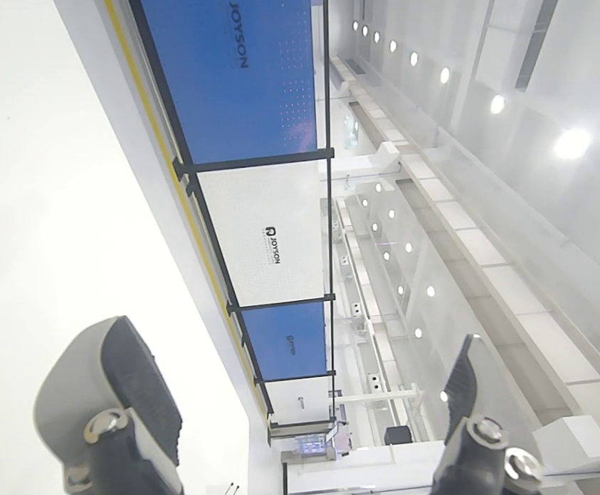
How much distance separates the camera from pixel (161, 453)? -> Around 0.074 m.
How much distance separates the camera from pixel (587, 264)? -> Around 3.075 m.
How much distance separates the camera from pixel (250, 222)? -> Around 1.788 m.
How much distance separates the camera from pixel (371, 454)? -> Around 2.895 m.
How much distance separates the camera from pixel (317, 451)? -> Around 2.932 m.
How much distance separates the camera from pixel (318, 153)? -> Around 1.573 m.
